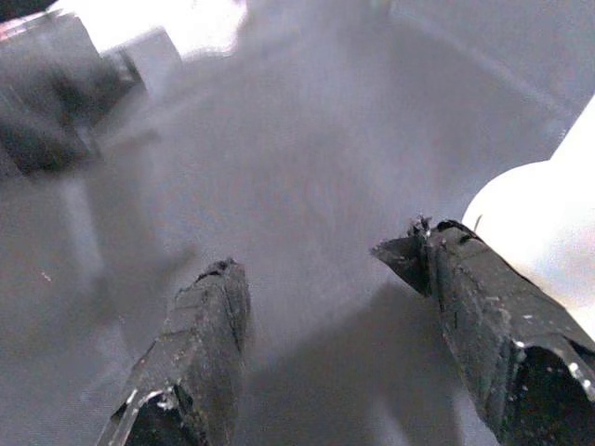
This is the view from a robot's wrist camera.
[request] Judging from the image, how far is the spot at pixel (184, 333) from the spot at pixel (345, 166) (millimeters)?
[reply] Roughly 125 millimeters.
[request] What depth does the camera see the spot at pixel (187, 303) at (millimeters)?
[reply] The spot at pixel (187, 303) sits about 79 millimeters away.
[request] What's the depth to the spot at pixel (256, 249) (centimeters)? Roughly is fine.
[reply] It's about 17 centimeters away.
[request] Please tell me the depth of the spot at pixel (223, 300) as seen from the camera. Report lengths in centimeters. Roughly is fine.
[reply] It's roughly 8 centimeters from the lens.
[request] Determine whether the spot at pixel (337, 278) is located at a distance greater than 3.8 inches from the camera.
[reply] yes
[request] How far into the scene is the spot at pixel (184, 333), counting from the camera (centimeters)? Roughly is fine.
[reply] Approximately 7 centimeters.
